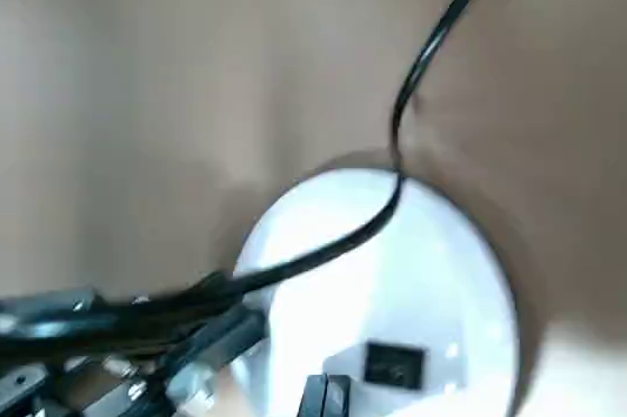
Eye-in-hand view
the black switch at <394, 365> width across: 2 cm.
